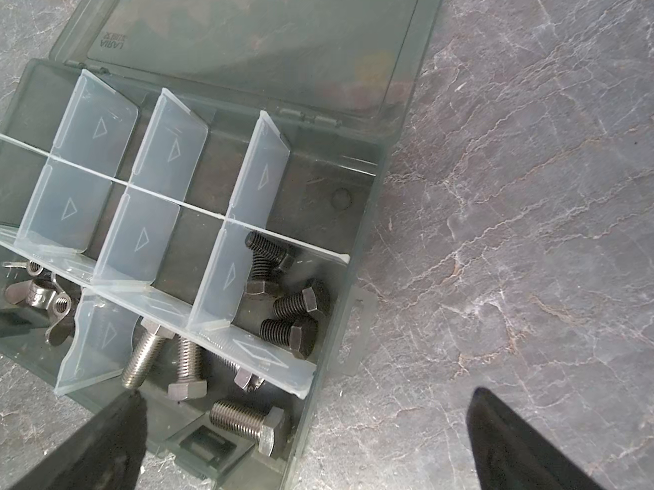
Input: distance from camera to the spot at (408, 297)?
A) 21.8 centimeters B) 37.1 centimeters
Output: A
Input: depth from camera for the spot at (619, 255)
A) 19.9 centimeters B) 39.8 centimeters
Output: A
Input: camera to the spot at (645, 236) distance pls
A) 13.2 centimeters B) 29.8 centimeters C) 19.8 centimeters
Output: C
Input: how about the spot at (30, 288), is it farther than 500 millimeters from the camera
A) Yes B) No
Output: B
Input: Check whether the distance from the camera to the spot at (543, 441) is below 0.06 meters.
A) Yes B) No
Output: B
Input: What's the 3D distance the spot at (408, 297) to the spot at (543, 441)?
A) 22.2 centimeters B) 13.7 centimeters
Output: B
